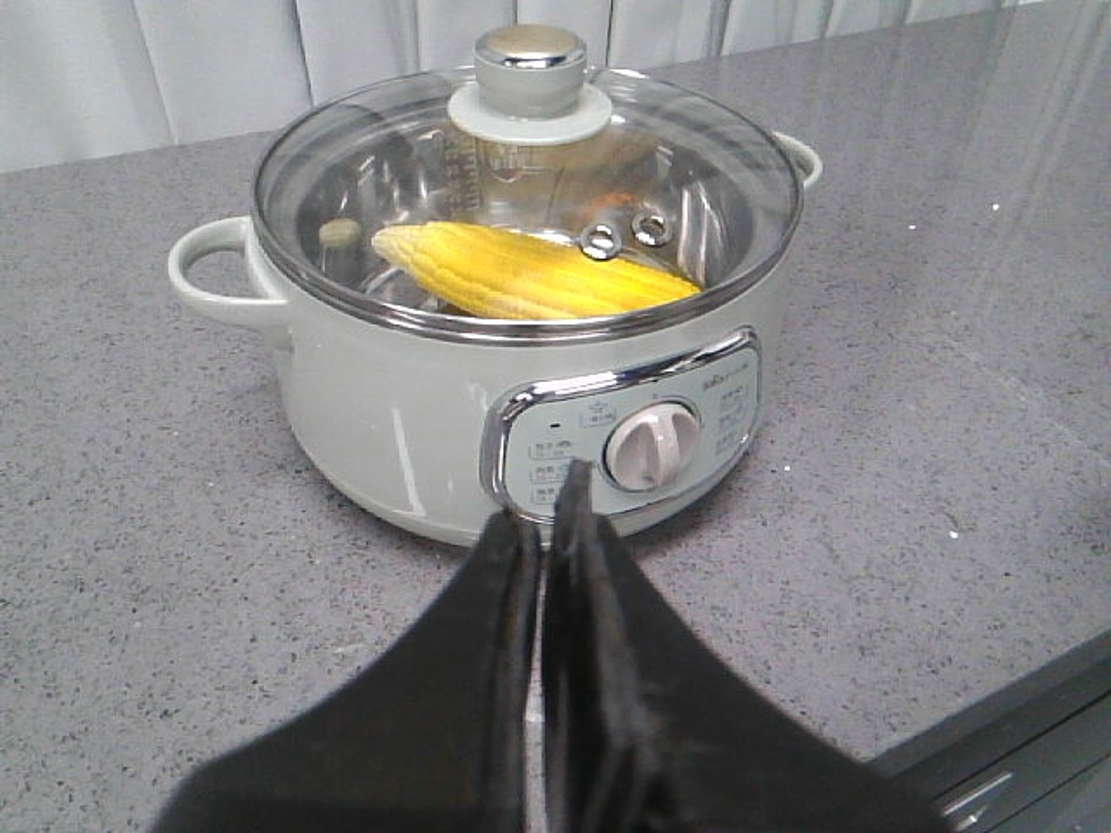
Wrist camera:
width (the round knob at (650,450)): 0.038 m
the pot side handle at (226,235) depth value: 0.367 m
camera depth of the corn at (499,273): 0.404 m
